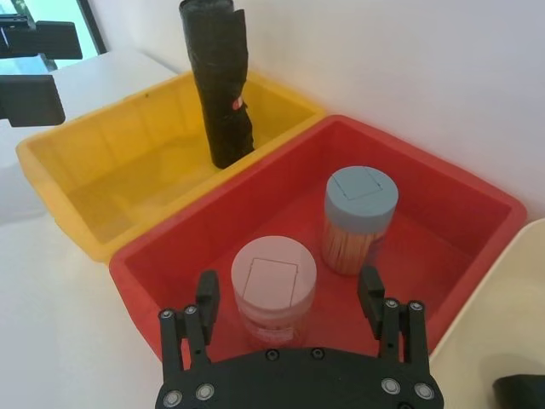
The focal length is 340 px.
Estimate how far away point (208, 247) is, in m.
0.275
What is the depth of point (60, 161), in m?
0.332
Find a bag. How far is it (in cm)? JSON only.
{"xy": [220, 81], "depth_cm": 29.5}
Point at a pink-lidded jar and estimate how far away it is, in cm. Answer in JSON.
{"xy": [272, 281], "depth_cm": 18.9}
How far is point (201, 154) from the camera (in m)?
0.393
